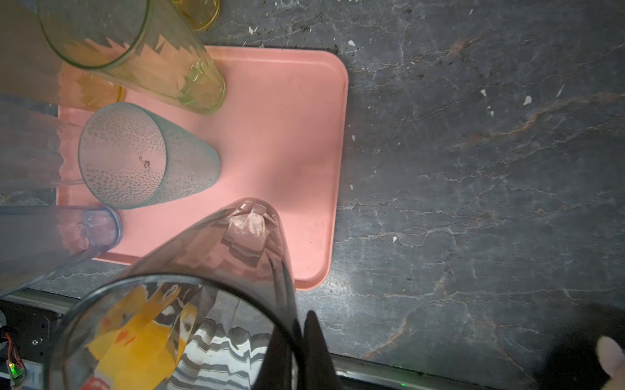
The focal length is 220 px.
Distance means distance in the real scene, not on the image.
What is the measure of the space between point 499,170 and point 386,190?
0.13 metres

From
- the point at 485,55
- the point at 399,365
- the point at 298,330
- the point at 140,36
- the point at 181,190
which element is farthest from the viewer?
the point at 399,365

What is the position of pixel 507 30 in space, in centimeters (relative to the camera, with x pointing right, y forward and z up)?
(23.3, 24.5, 17.3)

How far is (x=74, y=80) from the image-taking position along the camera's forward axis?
0.765 feet

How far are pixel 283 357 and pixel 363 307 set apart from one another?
244mm

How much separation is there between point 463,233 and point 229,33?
369mm

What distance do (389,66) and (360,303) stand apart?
27.5 cm

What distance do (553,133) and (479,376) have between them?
0.28 meters

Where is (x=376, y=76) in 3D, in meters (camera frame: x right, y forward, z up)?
(0.093, 0.262, 0.133)

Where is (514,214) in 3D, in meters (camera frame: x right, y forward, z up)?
(0.250, 0.254, -0.021)

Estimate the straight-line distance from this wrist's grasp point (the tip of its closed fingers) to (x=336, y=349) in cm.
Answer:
24.0

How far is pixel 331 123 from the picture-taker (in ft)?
0.88

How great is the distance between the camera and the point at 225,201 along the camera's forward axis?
286 mm

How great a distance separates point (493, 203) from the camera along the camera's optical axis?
25.6 centimetres

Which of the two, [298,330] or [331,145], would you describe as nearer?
[298,330]

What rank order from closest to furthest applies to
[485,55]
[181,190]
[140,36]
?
[140,36] < [181,190] < [485,55]

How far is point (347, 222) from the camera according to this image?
0.27 m

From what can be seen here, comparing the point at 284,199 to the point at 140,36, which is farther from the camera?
the point at 284,199

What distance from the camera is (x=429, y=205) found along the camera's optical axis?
26.3 cm

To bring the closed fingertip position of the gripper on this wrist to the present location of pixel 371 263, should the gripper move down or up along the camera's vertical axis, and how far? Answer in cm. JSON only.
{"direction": "down", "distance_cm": 3.0}

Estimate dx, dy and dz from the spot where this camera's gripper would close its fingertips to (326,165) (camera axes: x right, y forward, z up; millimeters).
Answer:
(35, 176, 84)

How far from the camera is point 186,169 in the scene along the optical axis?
7.75 inches

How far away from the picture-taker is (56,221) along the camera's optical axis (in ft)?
0.76

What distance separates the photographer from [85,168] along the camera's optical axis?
0.18 metres

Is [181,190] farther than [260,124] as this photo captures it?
No

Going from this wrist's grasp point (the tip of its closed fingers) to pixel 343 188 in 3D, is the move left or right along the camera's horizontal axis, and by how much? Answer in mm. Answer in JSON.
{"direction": "right", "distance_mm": 56}

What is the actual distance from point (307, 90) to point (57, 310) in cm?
47.0
